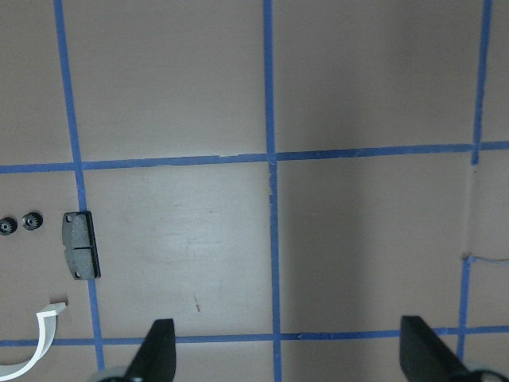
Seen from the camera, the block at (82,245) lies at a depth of 46.3 cm.
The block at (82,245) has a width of 4.0 cm.
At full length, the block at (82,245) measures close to 8.8 cm.
